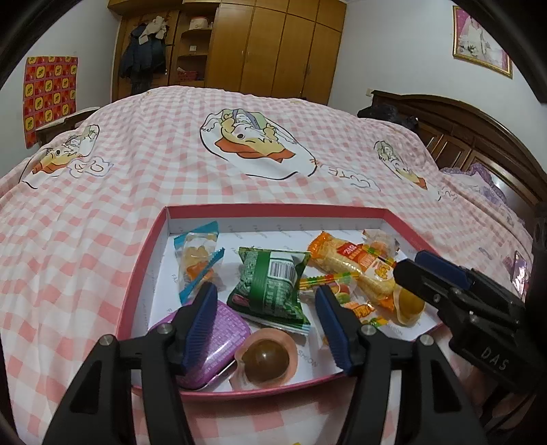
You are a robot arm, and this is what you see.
How far away does point (285, 373) sit from the point where this was shot? No need to be exact.
Answer:
That's 0.10m.
Out of point (116, 83) and point (325, 191), which is closer in?
Answer:
It's point (325, 191).
Looking at this photo, what's the depth of point (321, 89)? No need to be exact.
Answer:
The depth is 2.22m.
Estimate the distance between the camera and point (158, 271). No need to be exact.
Answer:
Looks like 0.16m.
Looking at this photo, is point (204, 329) farther from the camera than point (107, 214)?
Answer:
no
